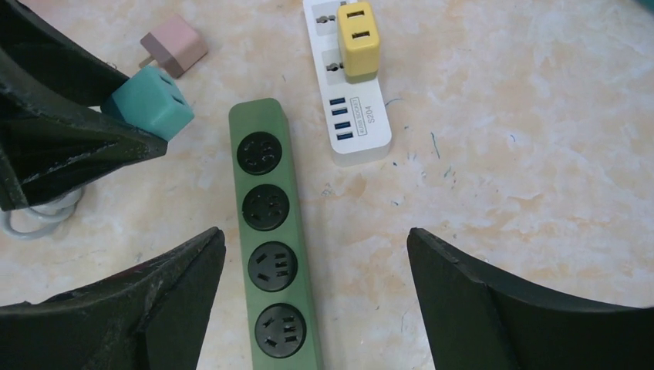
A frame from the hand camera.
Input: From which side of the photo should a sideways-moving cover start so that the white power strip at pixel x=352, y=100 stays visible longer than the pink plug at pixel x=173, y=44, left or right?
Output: left
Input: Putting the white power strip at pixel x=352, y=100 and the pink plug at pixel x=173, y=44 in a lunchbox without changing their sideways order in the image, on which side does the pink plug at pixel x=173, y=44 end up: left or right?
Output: left
